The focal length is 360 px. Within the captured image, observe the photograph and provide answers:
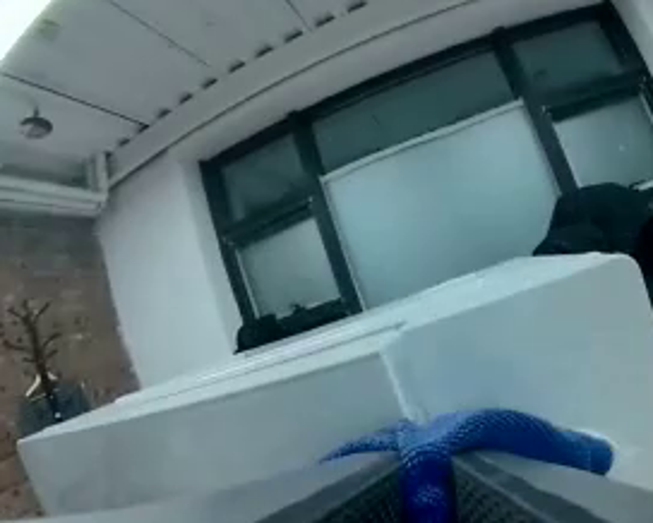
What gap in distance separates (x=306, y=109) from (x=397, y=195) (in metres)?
1.061

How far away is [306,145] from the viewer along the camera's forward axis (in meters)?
2.882

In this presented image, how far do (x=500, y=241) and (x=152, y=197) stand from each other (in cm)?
282.8

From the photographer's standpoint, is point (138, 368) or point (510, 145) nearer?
point (510, 145)

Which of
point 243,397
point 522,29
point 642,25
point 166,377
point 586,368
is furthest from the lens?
point 166,377

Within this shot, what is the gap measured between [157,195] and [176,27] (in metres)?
1.403

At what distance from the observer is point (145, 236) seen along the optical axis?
122.46 inches

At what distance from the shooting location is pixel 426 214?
2552 millimetres

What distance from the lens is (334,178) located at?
2.834 metres

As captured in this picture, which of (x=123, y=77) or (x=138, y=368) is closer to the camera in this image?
(x=123, y=77)

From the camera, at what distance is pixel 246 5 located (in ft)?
6.761

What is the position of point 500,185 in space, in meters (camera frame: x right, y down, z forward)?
(1.210, -0.556, 2.337)

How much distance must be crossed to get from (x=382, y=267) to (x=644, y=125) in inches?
88.67

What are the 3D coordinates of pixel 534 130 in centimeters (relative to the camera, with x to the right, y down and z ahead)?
(144.1, -97.4, 222.9)

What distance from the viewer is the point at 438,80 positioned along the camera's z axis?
2570mm

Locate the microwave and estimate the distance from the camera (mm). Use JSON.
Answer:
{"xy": [387, 375], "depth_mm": 119}

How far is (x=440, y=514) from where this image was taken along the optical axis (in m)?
0.087

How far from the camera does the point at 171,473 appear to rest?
0.544 ft
